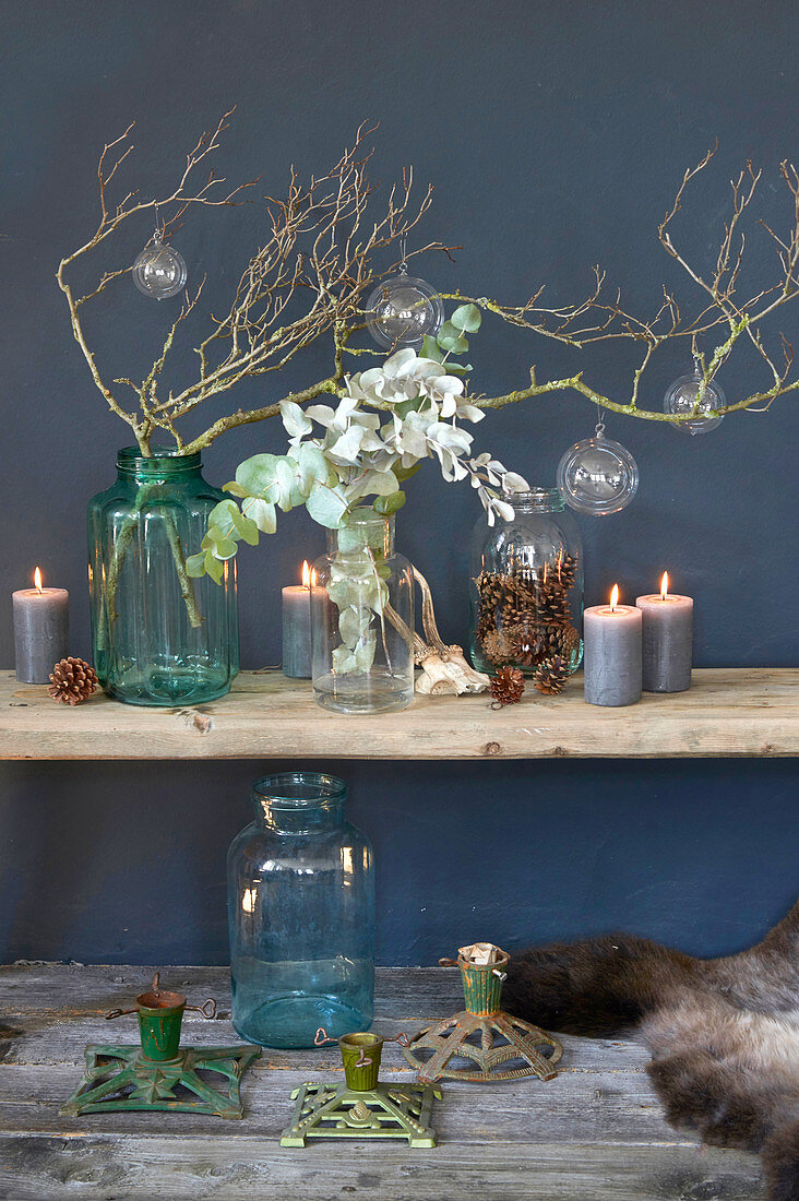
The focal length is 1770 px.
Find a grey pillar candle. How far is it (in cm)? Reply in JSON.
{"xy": [667, 640], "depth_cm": 235.0}
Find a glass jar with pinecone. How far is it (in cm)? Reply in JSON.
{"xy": [528, 589], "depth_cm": 236.7}
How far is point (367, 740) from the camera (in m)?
2.23
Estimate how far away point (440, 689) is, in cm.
236.3
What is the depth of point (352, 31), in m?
2.41
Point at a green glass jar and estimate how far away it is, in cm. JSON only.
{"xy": [157, 589], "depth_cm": 232.8}
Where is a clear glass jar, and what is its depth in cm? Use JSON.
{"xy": [301, 914], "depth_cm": 238.9}
